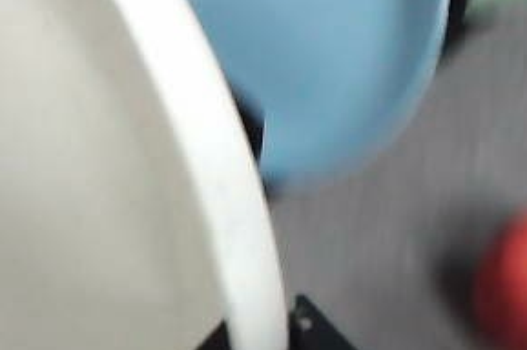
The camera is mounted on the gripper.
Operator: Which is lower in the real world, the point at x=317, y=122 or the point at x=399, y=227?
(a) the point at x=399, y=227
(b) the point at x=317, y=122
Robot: (a)
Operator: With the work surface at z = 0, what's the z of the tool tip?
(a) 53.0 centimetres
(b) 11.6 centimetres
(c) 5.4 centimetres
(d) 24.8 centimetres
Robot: (d)
